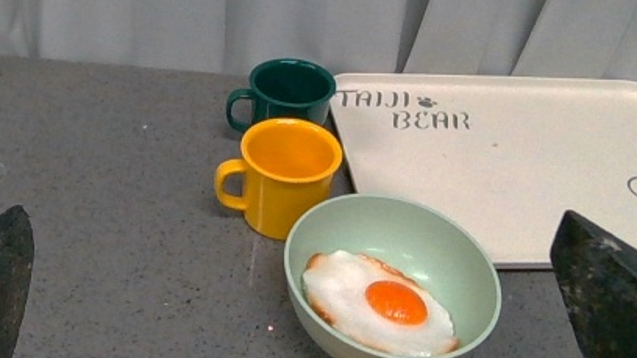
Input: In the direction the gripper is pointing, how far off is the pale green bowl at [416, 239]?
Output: About 10.1 inches along the axis.
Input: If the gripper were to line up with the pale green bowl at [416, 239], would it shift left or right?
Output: Easy: right.
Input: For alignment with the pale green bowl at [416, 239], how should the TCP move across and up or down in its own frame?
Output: The gripper should go 4.8 inches right and 9.0 inches down.
